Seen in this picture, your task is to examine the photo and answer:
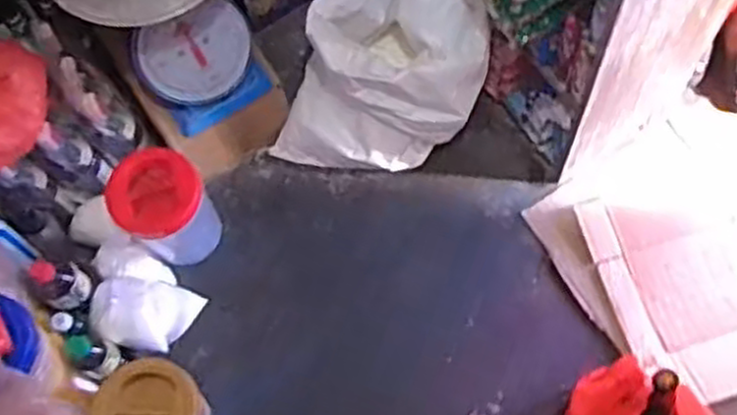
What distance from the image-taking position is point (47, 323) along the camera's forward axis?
1.362 metres

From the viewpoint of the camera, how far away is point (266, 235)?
1.566 m

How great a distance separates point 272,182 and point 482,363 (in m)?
0.558

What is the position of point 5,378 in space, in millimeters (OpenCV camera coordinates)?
(-440, 206, 985)

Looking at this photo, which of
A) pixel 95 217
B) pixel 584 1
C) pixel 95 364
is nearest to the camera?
pixel 584 1

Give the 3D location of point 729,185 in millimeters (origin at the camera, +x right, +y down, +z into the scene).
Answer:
(745, -45, 1566)

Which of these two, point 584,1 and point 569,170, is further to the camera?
point 569,170

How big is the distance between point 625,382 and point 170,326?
819 mm

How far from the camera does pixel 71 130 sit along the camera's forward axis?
58.52 inches

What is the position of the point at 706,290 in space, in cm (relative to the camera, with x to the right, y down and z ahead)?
(64.7, 16.0, 146.5)

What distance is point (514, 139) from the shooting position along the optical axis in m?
1.588

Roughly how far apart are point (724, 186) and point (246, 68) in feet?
3.247

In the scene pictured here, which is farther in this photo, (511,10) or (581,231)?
(581,231)

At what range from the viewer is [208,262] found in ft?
5.092

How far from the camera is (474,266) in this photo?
4.959 feet

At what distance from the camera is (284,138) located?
1621mm

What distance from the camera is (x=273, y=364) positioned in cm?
147.3

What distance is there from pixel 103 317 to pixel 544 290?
0.812 m

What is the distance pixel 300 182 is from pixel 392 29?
363 millimetres

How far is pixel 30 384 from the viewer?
1.003m

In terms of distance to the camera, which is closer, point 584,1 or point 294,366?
point 584,1

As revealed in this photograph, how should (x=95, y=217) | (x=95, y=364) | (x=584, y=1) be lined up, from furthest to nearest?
1. (x=95, y=217)
2. (x=95, y=364)
3. (x=584, y=1)

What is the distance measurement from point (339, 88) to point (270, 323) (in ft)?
1.519
